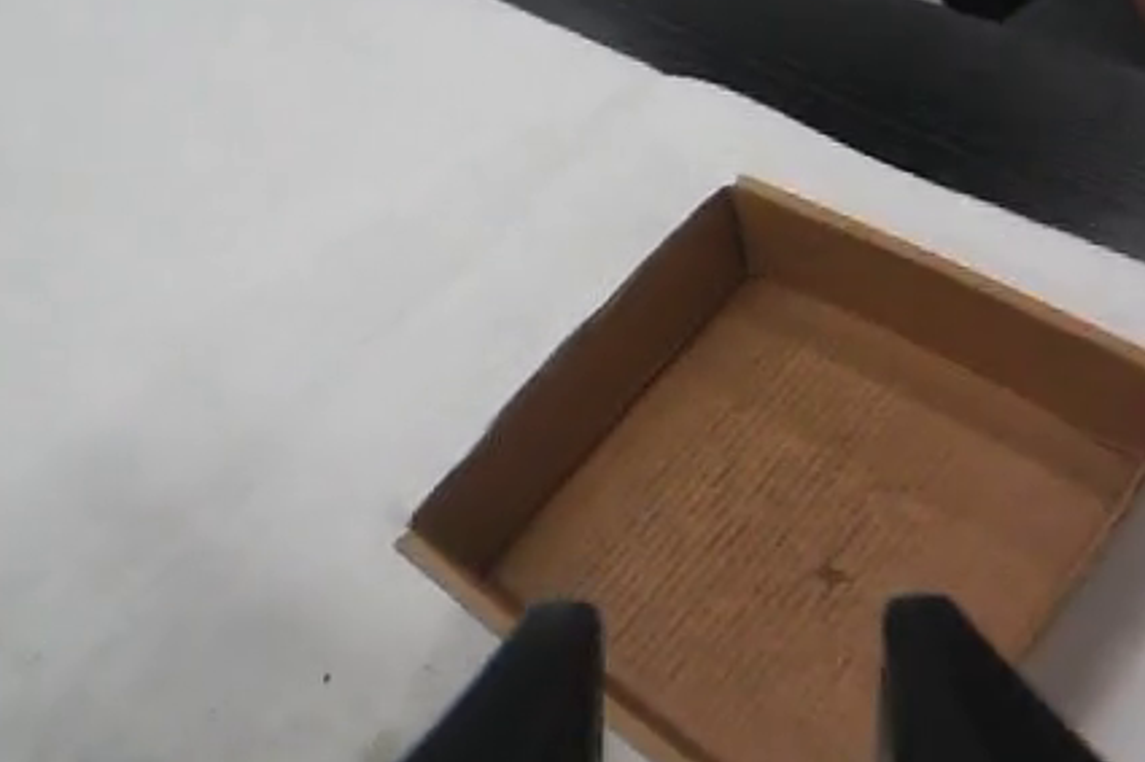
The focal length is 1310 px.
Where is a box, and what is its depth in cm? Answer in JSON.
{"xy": [594, 386], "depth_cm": 40.5}
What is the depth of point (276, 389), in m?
0.458
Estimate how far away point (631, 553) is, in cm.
38.6
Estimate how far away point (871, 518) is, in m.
0.376
